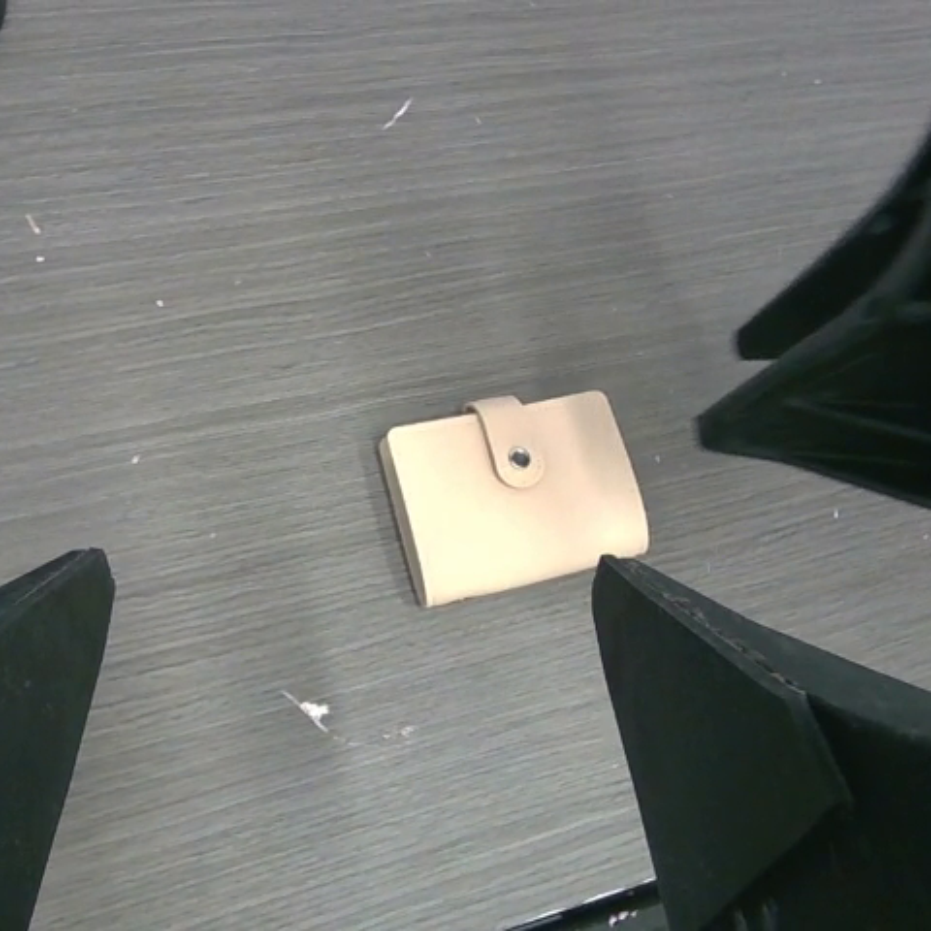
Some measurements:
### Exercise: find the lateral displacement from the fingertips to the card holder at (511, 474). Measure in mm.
About 65 mm right.

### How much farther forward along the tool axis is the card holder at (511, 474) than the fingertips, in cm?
I'd say 14.3 cm.

